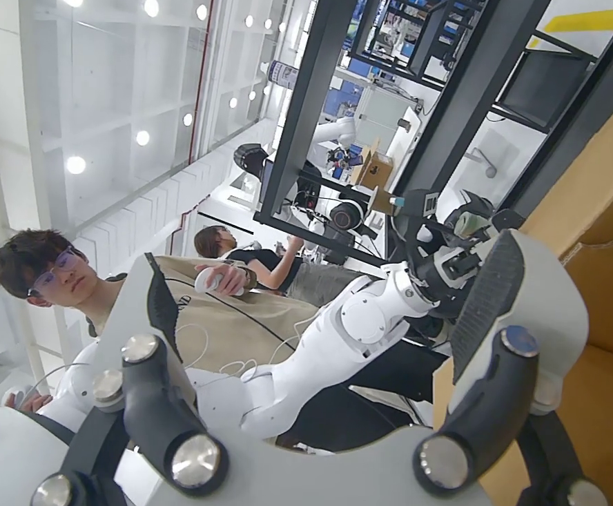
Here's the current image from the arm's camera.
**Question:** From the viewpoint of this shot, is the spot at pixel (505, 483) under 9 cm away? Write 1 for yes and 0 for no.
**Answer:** 0

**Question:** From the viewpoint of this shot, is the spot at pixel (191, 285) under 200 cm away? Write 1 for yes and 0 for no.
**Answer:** 1

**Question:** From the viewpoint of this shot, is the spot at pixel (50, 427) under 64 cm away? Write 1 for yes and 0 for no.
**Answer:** 1

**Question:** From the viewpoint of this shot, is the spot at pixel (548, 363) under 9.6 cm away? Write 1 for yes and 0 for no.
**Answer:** 1

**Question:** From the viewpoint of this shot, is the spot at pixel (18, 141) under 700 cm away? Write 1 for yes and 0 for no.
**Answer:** 1

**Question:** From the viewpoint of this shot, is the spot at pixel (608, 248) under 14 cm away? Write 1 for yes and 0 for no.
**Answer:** 0

